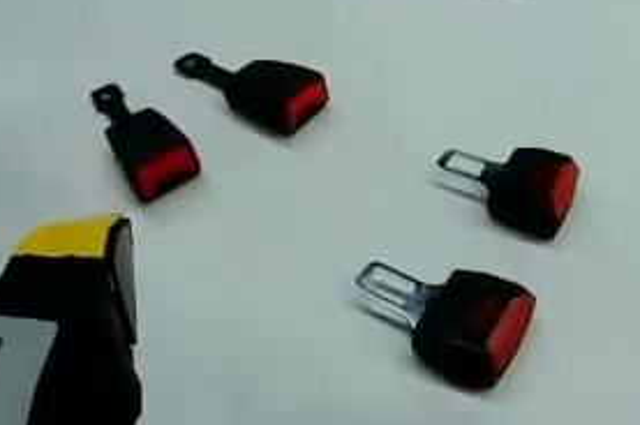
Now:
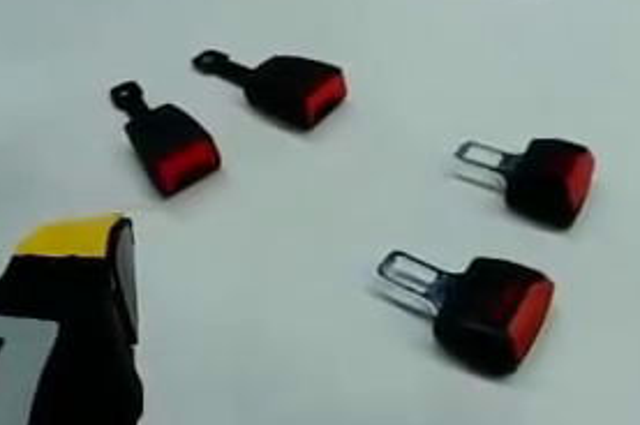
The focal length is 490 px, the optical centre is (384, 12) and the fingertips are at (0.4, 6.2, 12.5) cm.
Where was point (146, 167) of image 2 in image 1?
[126, 172]
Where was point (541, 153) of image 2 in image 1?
[524, 162]
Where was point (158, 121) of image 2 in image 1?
[138, 125]
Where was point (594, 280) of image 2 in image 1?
[579, 291]
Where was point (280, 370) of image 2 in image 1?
[259, 381]
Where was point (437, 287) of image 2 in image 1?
[416, 299]
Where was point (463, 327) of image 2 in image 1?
[445, 342]
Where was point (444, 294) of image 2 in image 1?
[424, 306]
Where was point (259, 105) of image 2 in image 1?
[241, 110]
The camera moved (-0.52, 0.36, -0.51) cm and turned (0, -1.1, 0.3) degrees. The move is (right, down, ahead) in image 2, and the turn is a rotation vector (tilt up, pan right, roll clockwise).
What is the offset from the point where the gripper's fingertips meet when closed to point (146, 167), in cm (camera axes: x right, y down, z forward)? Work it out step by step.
In image 1: (126, 172)
Lens distortion: too large to triangulate
Depth ≈ 29.4 cm
Right of the camera ≈ -16.2 cm
Down from the camera ≈ 10.6 cm
Offset = (right, down, depth) − fingertips = (-16.2, 10.6, 29.4) − (0.4, 6.2, 12.5) = (-16.6, 4.4, 16.9) cm
Is that point where the fingertips would close? no
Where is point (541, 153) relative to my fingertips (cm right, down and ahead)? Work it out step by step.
In image 1: (524, 162)
Lens distortion: too large to triangulate
Depth ≈ 28.5 cm
Right of the camera ≈ 9.8 cm
Down from the camera ≈ 8.8 cm
Offset = (right, down, depth) − fingertips = (9.8, 8.8, 28.5) − (0.4, 6.2, 12.5) = (9.4, 2.6, 16.0) cm
Is that point where the fingertips would close? no
